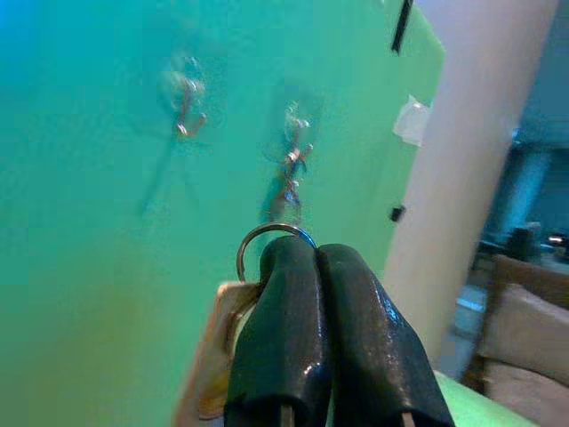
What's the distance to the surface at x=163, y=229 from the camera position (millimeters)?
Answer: It's 199 mm away.
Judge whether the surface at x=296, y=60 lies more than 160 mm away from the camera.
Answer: yes
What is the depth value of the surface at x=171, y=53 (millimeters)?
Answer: The camera is 173 mm from the surface at x=171, y=53.
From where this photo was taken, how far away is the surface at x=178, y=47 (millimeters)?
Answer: Estimated at 175 mm.
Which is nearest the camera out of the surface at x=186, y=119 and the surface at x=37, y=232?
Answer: That would be the surface at x=37, y=232.
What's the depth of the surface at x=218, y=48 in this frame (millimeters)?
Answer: About 191 mm from the camera.
